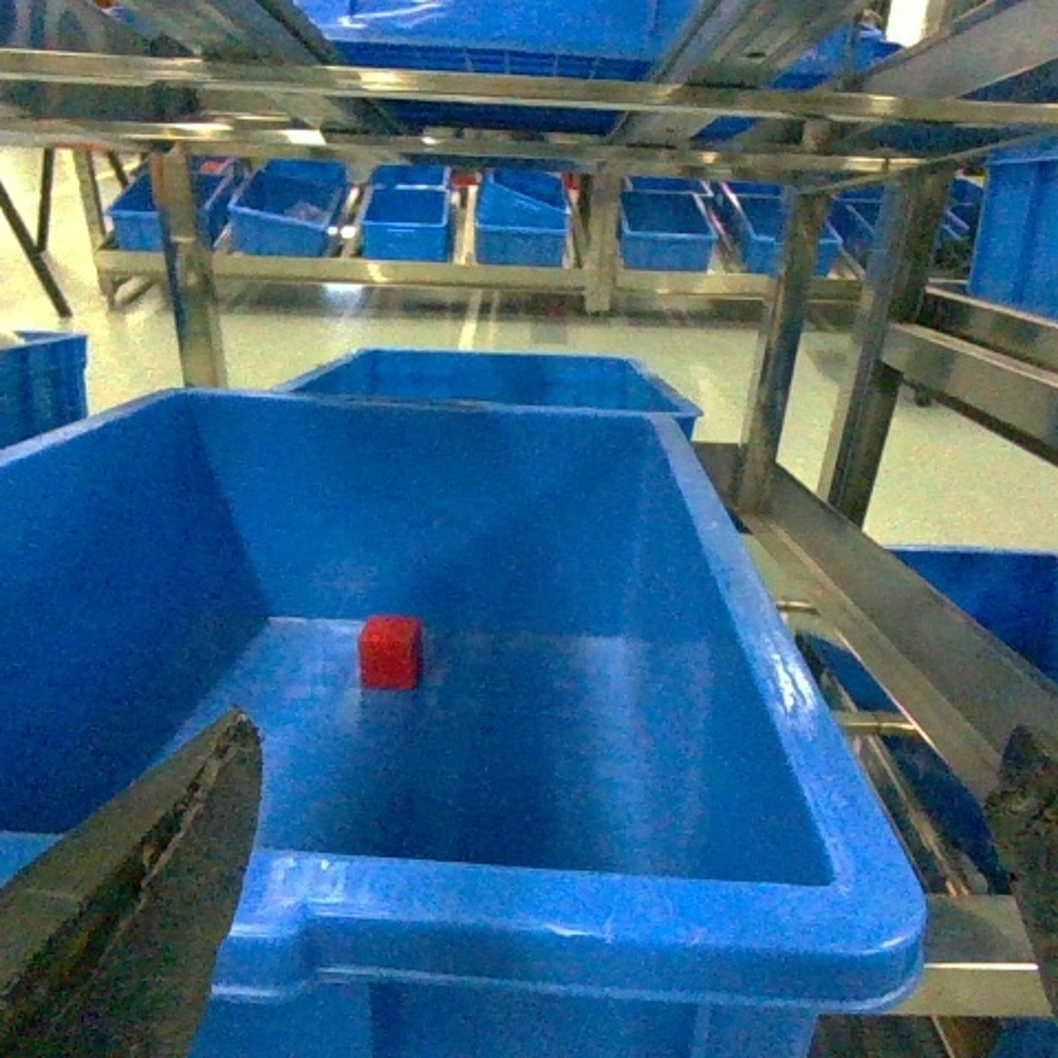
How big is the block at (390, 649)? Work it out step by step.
Physical size: about 4.8 cm
Endpoints: (390, 616), (390, 691)
Apparent size = 691 - 616 = 75 px
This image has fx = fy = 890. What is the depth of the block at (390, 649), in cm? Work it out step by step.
Distance = focal length * physical size / apparent size = 890 * 4.8 / 75 = 57.0 cm
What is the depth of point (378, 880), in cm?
16.8
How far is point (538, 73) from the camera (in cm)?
59.7
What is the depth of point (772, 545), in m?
0.95
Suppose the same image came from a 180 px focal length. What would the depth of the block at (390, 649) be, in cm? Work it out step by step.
Distance = focal length * physical size / apparent size = 180 * 4.8 / 75 = 11.5 cm
